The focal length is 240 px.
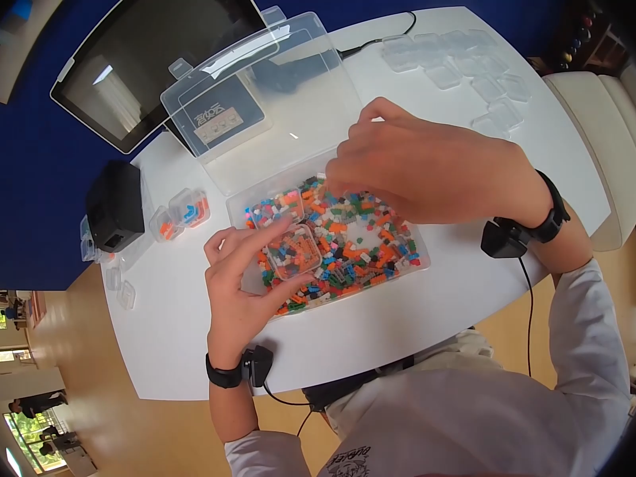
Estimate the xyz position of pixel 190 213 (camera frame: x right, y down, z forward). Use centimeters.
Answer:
(-20.9, -4.2, 36.0)

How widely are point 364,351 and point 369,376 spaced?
134 mm

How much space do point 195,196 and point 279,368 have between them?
0.32m

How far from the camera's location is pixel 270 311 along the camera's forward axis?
0.26 metres

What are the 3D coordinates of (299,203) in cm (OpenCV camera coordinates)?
(-2.6, -4.9, 34.1)

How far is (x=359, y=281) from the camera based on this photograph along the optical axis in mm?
307

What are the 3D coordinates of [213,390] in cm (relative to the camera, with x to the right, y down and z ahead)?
(-15.6, 23.2, 29.2)

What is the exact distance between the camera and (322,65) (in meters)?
0.35

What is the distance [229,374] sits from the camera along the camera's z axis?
10.38 inches

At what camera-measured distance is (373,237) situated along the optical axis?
0.32 m

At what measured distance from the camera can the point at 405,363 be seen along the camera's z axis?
1.189 feet

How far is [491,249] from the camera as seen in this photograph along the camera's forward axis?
0.606ft

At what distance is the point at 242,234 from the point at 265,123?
21.6 cm

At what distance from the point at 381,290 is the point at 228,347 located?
0.20m

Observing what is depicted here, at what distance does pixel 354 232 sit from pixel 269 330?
0.19 m

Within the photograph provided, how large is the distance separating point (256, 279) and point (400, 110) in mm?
276

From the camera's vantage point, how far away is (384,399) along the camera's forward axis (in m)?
0.31

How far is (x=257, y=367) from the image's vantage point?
290 millimetres
